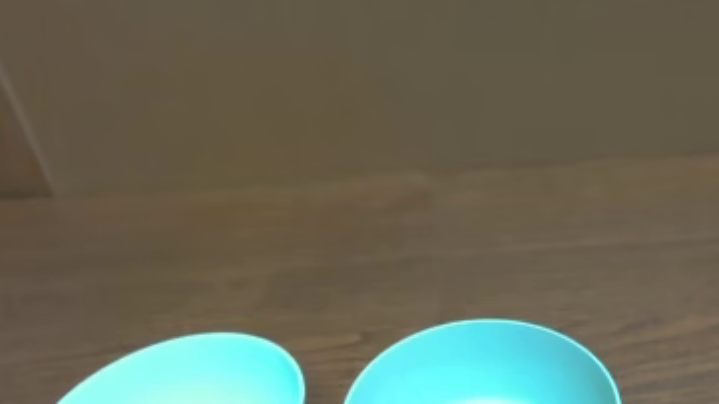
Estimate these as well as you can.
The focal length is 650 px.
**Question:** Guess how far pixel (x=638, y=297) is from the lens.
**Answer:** I'd say 39 centimeters.

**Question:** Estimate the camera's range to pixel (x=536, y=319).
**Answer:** About 39 centimeters.

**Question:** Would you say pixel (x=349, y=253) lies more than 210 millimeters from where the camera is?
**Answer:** Yep.

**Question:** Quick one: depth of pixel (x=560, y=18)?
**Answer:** 54 centimeters from the camera.

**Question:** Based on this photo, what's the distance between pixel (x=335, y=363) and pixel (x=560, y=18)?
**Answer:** Just about 34 centimeters.

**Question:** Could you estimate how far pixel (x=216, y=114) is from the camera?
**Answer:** I'd estimate 63 centimeters.

